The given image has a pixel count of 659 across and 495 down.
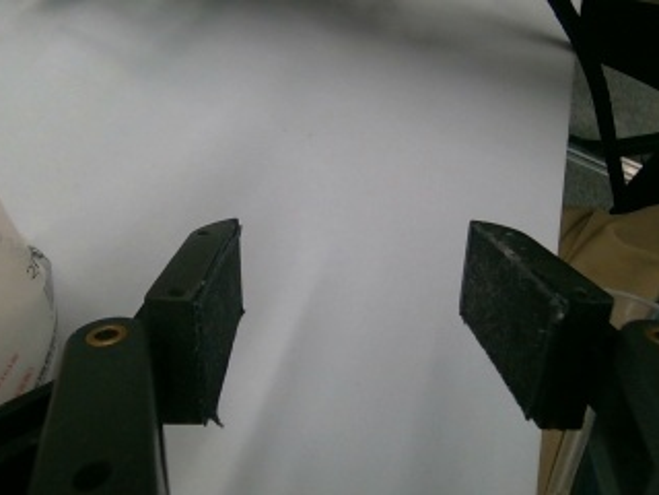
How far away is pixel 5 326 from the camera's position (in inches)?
4.35

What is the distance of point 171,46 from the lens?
0.786 feet

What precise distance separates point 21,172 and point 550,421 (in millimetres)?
214

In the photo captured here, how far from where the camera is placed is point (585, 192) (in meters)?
1.252

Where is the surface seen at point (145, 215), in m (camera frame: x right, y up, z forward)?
(-0.081, 0.014, 0.191)

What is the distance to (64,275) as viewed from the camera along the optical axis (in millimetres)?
172

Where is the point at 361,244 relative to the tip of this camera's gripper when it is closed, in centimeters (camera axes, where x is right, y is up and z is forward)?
(1.0, 0.8, 9.6)

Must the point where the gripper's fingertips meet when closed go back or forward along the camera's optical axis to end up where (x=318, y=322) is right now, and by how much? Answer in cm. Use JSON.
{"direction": "forward", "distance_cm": 7.3}

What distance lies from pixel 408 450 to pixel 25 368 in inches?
5.27

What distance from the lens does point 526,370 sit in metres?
0.082

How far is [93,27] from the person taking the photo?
234 millimetres

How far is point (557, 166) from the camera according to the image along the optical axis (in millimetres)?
264

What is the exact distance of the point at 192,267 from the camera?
8.1 centimetres

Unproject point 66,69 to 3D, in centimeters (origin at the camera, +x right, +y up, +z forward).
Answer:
(-13.3, 9.1, 21.8)

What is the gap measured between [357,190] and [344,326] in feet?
0.232

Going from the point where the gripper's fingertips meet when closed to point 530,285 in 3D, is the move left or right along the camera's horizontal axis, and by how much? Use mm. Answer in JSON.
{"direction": "right", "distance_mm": 31}

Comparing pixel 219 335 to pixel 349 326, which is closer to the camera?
pixel 219 335

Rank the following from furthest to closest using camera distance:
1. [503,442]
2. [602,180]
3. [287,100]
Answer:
1. [602,180]
2. [287,100]
3. [503,442]

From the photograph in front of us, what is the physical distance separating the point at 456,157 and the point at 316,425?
160 mm

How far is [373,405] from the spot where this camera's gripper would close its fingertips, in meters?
0.085

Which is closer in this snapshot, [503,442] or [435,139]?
[503,442]

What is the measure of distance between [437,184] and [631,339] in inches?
6.85

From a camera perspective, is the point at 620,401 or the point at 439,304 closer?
the point at 620,401

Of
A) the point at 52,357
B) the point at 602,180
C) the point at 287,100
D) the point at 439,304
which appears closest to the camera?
the point at 52,357

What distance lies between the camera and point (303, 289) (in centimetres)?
19.2

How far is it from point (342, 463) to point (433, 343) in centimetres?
6.3

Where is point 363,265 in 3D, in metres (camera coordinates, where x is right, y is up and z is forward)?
(0.015, -0.008, 0.204)
